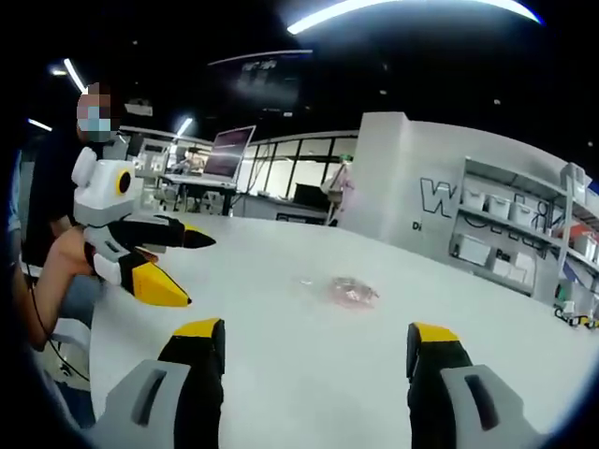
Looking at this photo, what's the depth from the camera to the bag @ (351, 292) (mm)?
315 millimetres

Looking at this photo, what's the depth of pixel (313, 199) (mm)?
3136 millimetres

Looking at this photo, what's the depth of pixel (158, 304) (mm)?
112 millimetres

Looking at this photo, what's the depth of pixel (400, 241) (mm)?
2543 millimetres

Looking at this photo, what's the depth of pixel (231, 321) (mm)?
185 millimetres

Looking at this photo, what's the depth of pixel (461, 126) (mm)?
1986 millimetres

